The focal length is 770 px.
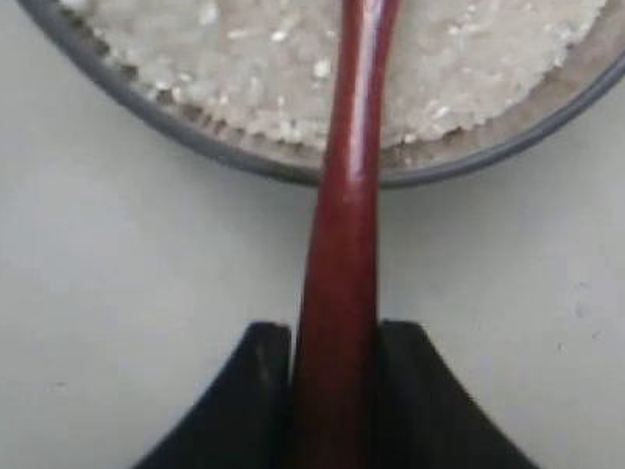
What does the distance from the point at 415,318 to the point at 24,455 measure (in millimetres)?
109

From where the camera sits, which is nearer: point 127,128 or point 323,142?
point 323,142

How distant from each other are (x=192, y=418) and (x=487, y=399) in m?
0.177

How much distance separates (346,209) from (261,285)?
0.099 metres

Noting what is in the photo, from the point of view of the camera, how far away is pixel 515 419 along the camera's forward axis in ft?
0.842

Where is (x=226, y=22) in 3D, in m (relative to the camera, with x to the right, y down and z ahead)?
(-0.014, -0.034, 0.120)

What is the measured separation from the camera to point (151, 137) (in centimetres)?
18.1

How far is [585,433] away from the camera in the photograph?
272mm

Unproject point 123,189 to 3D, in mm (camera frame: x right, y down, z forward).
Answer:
(-44, -11, 183)

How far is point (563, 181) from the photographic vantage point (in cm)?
22.9

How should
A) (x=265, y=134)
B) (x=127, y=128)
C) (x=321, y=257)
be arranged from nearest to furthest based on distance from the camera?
(x=321, y=257) < (x=265, y=134) < (x=127, y=128)

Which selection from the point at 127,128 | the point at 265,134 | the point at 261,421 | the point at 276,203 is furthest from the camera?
the point at 276,203

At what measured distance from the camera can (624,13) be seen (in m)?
0.144

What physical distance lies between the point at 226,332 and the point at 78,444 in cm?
4.5

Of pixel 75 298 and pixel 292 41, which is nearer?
pixel 292 41

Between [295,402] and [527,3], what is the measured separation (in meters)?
0.085

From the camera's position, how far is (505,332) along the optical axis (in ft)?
0.795

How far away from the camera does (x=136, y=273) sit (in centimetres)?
19.1

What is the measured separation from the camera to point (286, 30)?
12.4cm

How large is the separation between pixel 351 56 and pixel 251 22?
0.066 feet

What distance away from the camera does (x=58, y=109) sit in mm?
171

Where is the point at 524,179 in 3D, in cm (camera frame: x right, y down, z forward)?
(6.2, -1.6, 22.3)
